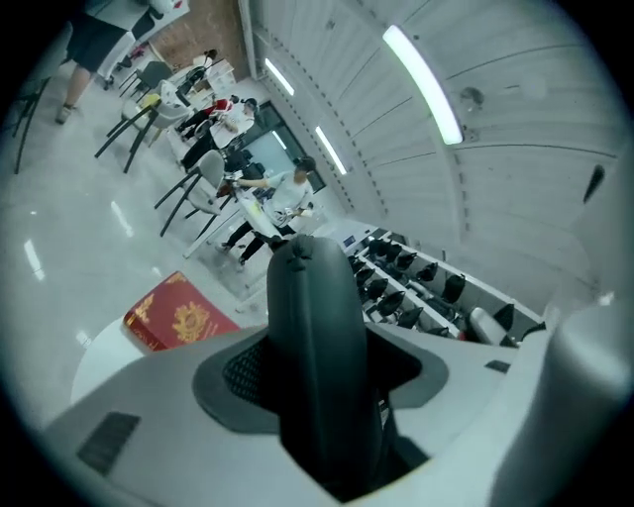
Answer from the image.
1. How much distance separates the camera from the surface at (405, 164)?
195.6 centimeters.
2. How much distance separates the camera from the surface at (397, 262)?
145.3 centimeters.
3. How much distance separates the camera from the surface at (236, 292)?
149.7 centimeters.
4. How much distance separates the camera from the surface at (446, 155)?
115.8 centimeters.
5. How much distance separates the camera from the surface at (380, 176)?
268.8 centimeters.
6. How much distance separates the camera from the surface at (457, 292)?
84.4 centimeters.
